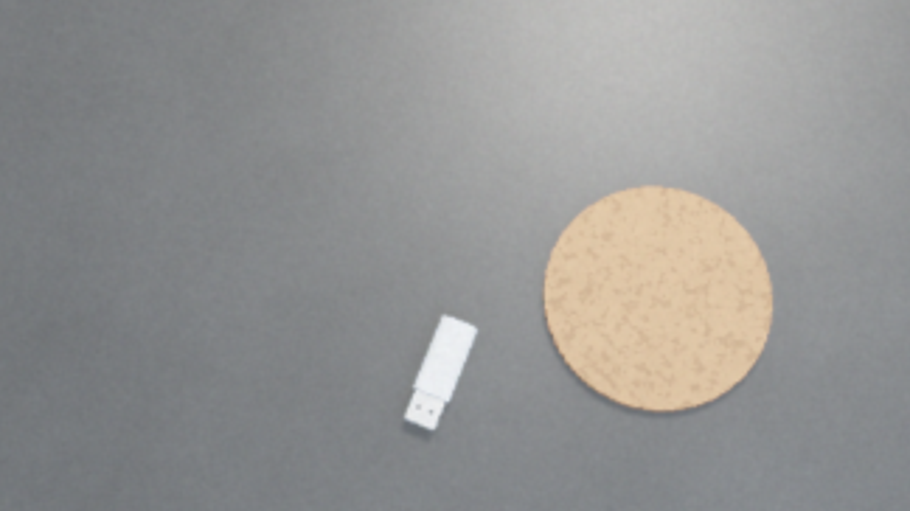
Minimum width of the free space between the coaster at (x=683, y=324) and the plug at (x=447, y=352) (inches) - 1 inch
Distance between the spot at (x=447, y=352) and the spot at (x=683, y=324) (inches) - 4 inches
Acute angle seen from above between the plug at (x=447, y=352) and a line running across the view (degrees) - 68 degrees
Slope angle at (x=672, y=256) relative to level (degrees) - 0 degrees
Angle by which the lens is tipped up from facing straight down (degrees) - 14 degrees
